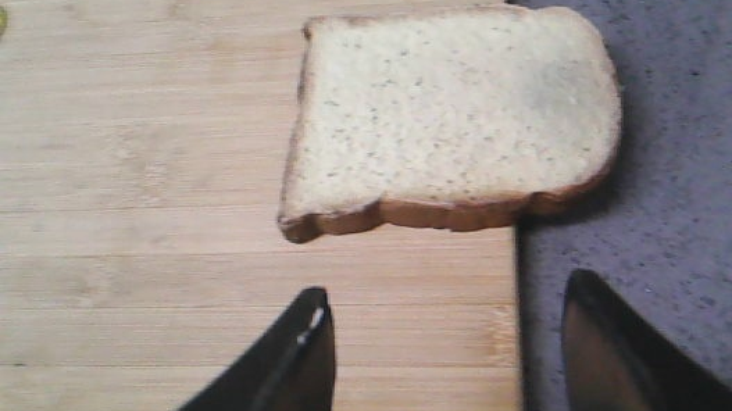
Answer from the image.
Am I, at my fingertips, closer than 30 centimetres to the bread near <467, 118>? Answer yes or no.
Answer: Yes.
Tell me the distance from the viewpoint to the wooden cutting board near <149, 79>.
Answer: 34.0 centimetres.
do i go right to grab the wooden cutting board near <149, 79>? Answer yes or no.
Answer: No.
